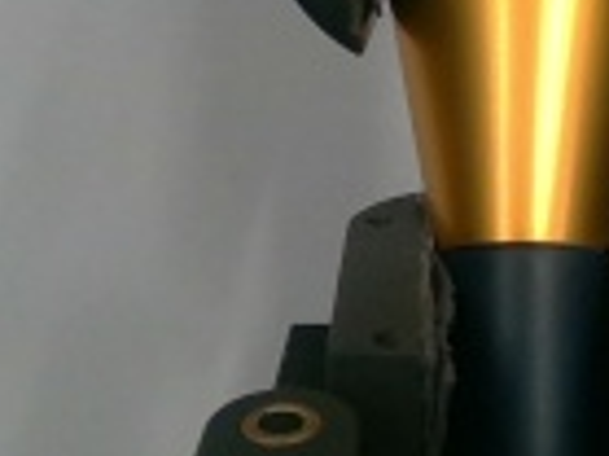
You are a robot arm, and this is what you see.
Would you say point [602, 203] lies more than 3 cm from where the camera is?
Yep.
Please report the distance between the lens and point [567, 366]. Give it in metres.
About 0.077 m.
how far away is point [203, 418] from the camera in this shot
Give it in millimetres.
About 158 mm.
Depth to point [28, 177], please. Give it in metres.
About 0.185 m.
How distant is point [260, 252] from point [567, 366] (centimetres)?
About 9.8 cm.
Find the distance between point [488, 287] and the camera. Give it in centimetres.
About 7.8 cm.
